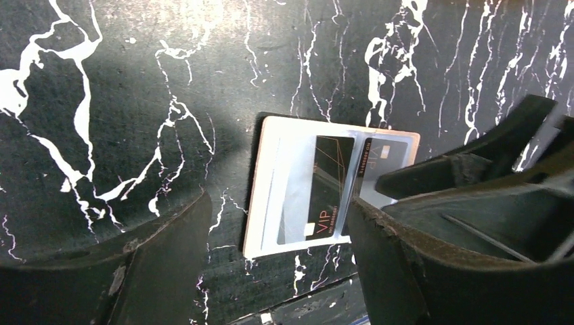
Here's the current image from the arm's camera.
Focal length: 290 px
Estimate the distance between the camera and point column 355, row 129. Report lengths in mm. Reply in plain English.
Around 227 millimeters.

At what distance from the camera does point column 133, row 34 appear in mm? Reply in plain English.
Around 145 millimeters.

How far off is point column 355, row 129 from point column 526, row 103 in mm? Reply in plain English.
That's roughly 112 millimeters.

Tell me the distance between the camera and point column 526, row 103. Report lengths in mm. Reply in plain English.
Roughly 192 millimeters from the viewpoint.

